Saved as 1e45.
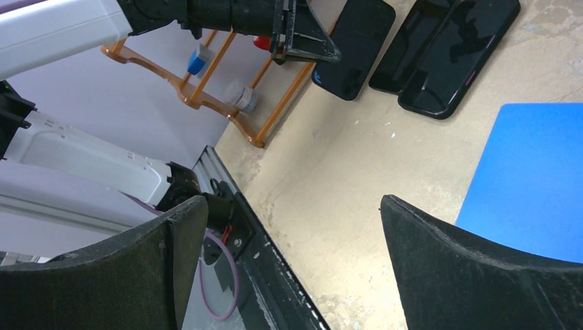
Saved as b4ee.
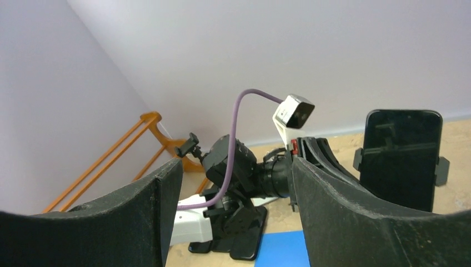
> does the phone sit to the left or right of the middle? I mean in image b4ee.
right
